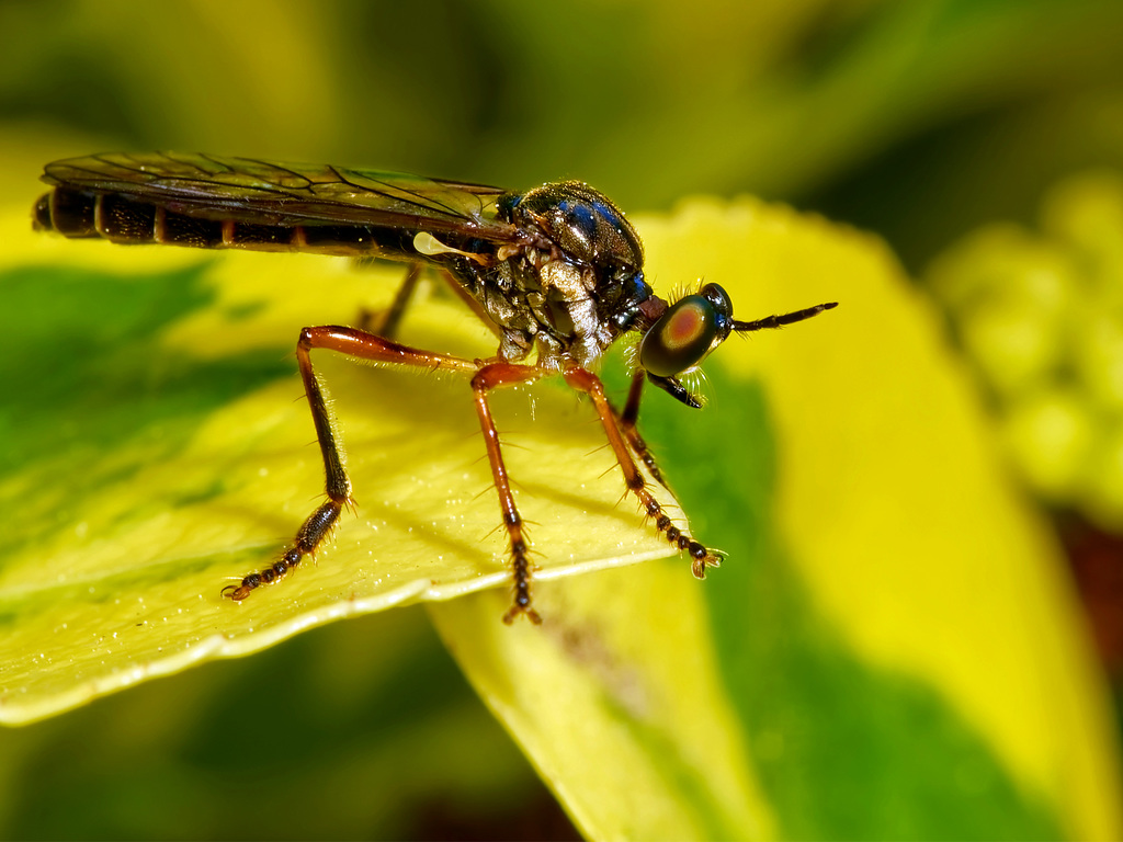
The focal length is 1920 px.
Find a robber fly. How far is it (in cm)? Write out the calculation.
Location: (477, 248)
Edge pixels: (45, 170), (696, 400)
Apparent span = sqrt((696 - 45)**2 + (400 - 170)**2) = 690 px
Actual span ~ 1.2 cm
Distance from the camera = focal length * actual span / apparent span = 1920 * 1.2 / 690 = 3.3 cm
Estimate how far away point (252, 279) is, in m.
0.032
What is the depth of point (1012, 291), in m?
0.035
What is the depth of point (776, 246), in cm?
3.2
